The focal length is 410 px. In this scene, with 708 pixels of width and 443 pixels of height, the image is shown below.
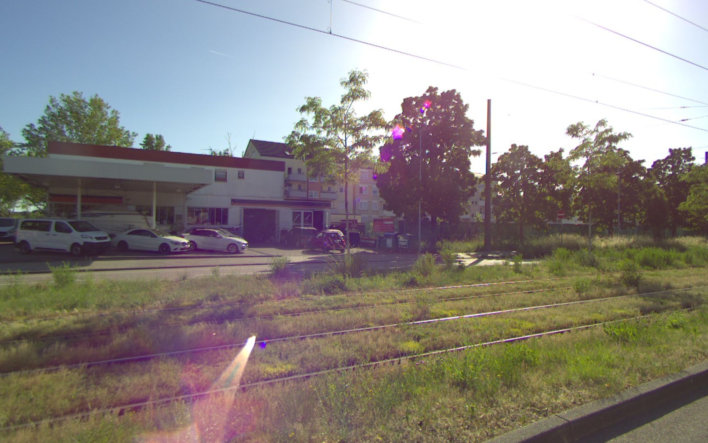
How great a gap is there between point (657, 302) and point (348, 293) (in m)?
6.46

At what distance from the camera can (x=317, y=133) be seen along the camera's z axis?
13.9 m

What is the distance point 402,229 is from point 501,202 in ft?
44.8

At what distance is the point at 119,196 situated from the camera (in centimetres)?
3202

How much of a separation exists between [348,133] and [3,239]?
30173mm

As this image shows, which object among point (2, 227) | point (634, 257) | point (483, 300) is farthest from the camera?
point (2, 227)

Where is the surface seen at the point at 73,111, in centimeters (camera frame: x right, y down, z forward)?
(-3652, -1372, 5270)

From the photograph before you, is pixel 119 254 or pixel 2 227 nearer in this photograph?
pixel 119 254

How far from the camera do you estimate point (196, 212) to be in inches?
1377

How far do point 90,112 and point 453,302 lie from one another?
60.2 m

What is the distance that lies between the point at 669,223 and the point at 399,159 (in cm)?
4495

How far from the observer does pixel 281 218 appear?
39.0 meters

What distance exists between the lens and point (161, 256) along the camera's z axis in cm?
2182

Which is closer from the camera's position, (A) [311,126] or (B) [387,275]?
(B) [387,275]

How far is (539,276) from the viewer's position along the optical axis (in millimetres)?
13036

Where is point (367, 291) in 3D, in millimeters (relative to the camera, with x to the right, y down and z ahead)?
(321, 1589, 9760)

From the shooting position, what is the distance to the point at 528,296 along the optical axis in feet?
30.6

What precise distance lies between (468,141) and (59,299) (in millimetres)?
27900

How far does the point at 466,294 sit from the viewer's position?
9.60m

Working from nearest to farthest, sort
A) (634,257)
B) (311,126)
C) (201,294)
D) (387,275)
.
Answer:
(201,294) → (387,275) → (311,126) → (634,257)

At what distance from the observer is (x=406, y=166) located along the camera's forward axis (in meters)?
31.5

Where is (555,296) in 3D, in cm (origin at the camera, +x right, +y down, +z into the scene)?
(454, 164, 952)

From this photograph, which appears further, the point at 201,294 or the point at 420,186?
the point at 420,186
